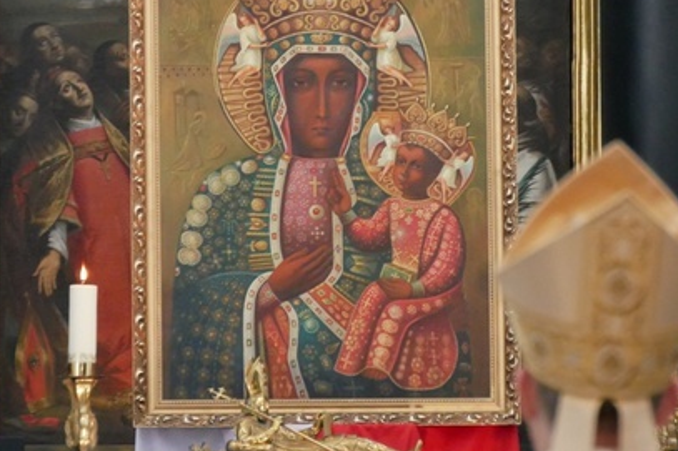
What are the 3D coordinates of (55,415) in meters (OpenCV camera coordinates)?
(-1.16, 0.78, 17.36)

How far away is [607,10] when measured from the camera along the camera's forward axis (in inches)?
674

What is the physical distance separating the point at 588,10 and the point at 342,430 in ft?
7.99

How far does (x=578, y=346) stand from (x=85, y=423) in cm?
714

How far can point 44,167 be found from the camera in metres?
17.6

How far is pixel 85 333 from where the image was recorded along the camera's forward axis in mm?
12961

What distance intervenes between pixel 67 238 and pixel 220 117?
1758mm

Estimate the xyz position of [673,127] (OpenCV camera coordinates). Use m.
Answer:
(1.32, -0.39, 16.75)

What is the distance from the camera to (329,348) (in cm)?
1612

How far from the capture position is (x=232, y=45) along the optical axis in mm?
16065

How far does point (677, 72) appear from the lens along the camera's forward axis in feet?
55.1

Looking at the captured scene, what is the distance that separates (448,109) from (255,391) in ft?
6.04

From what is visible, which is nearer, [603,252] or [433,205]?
[603,252]

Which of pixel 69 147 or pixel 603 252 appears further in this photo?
pixel 69 147

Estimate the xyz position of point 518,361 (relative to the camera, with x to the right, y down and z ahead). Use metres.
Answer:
(0.68, 0.51, 15.96)

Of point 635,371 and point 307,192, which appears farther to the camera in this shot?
point 307,192

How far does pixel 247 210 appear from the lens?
1614 centimetres

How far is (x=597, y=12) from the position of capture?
1736cm

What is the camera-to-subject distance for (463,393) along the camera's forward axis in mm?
15836

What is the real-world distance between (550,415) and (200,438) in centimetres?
967

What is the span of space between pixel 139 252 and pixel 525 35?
252 centimetres
